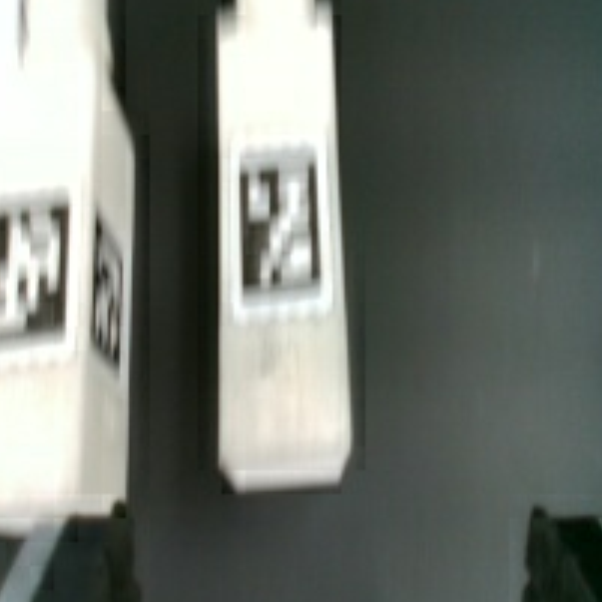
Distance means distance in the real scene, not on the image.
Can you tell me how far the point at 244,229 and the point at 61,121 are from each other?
0.05 meters

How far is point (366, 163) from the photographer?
0.498ft

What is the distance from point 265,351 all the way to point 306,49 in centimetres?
4.6

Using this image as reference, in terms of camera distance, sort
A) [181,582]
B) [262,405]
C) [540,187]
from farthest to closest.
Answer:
1. [540,187]
2. [181,582]
3. [262,405]

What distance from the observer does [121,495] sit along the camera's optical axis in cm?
13.3

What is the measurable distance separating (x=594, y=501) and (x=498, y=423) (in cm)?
2.8

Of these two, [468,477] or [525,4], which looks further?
[525,4]

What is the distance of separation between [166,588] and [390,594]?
0.202 feet

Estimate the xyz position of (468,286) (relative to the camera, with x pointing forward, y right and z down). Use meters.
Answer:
(0.145, 0.051, -0.003)

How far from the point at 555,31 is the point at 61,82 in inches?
6.02

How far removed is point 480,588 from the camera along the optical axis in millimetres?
130

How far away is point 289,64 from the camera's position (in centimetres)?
12.1

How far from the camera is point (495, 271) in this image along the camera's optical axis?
146mm

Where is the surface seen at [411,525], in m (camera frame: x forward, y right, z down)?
(0.133, 0.031, 0.035)

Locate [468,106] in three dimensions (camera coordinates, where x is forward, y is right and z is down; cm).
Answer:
(15.5, 5.5, -3.6)

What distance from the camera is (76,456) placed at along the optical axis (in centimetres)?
11.3

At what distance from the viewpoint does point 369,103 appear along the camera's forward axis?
15.5cm

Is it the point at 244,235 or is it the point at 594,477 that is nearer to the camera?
the point at 244,235

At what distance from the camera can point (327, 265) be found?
112 mm

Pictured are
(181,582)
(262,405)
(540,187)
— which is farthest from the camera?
(540,187)

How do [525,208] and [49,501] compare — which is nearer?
[49,501]

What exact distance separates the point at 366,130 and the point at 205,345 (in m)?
0.06

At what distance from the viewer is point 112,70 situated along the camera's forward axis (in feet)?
0.51
